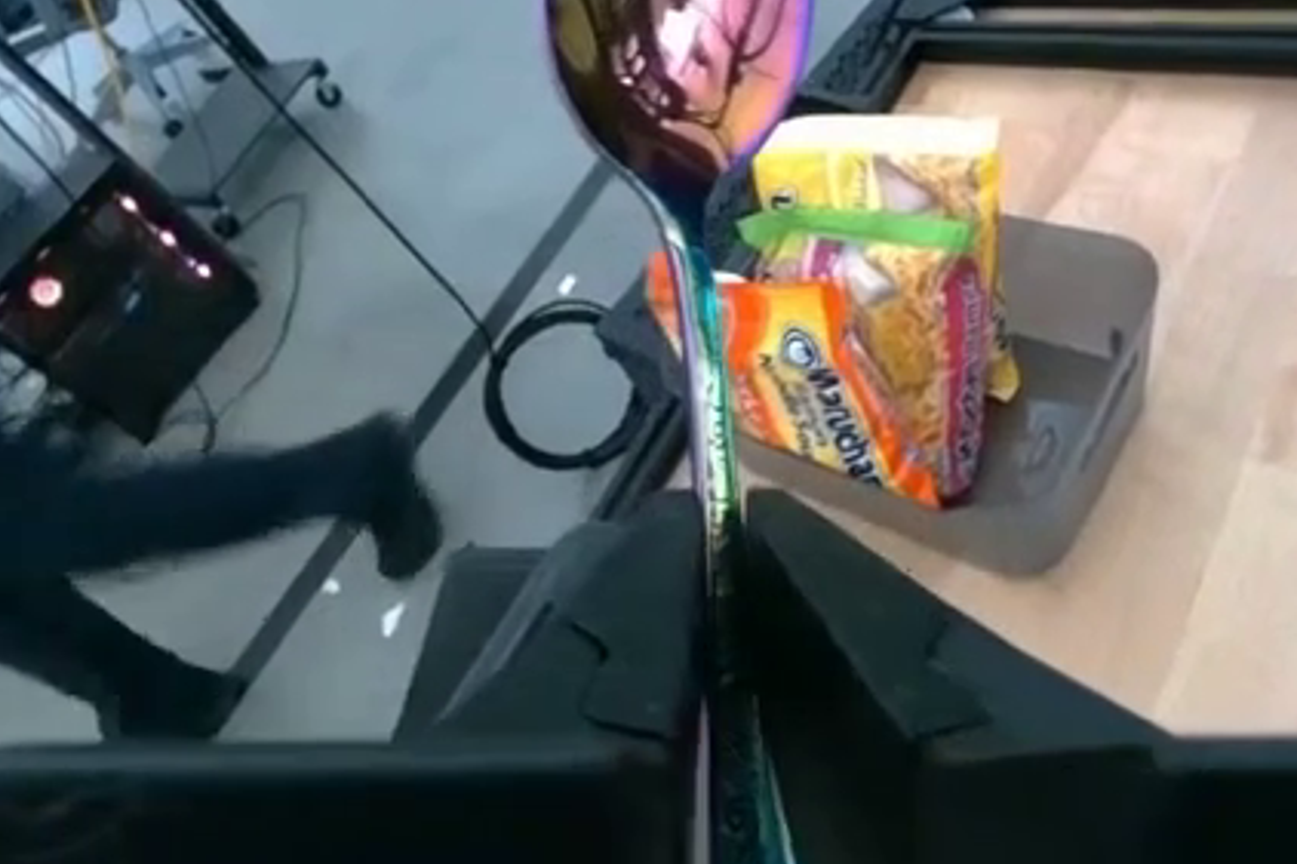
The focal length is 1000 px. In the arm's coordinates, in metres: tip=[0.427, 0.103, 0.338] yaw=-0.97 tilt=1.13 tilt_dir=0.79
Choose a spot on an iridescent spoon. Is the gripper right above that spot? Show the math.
Iridescent spoon: pixel (674, 32)
Spot straight below the gripper: below the picture
Error right in the picture ≈ 0.009 m
Error up in the picture ≈ 0.046 m
Picture right, in the arm's axes = (cos(yaw), sin(yaw)) = (cos(-0.97), sin(-0.97)) = (0.565, -0.825)
Picture up, in the arm's axes = (-sin(yaw), cos(yaw)) = (0.825, 0.565)
Move = error right × picture right + error up × picture up = 0.009 × (0.565, -0.825) + 0.046 × (0.825, 0.565) = (0.043, 0.019) m
Target = tip + move = (0.427, 0.103) + (0.043, 0.019) = (0.470, 0.122) m
Distance to move = √(0.043² + 0.019²) = 0.047 m
Lined up (within 0.02 m)? 0.047 ≥ 0.02, so no
